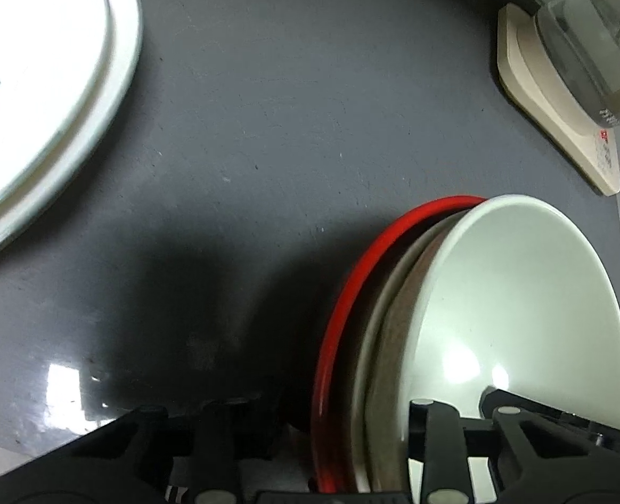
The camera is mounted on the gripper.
Depth reading at the spot at <517, 3>? 14.1 inches.
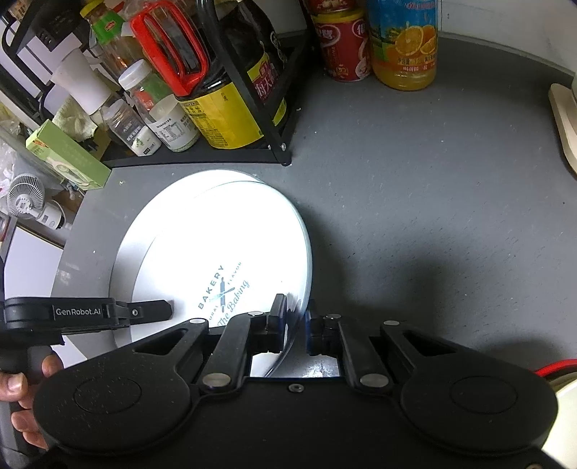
Depth reading at the spot at <172, 317>? 7.7 inches.
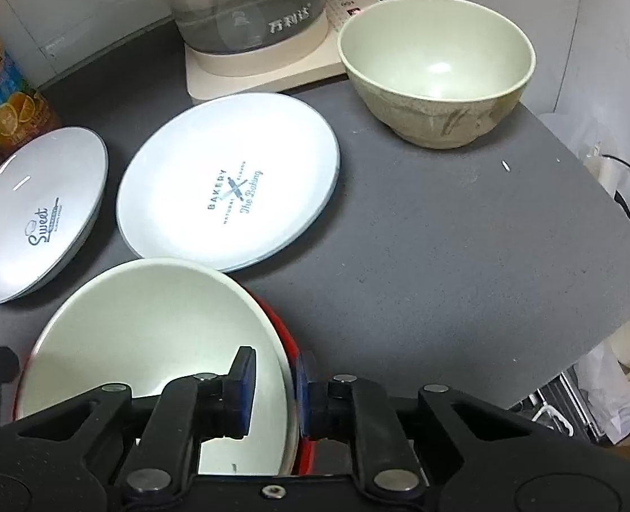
Depth reading at the spot at <415, 388>? 9.1 inches.
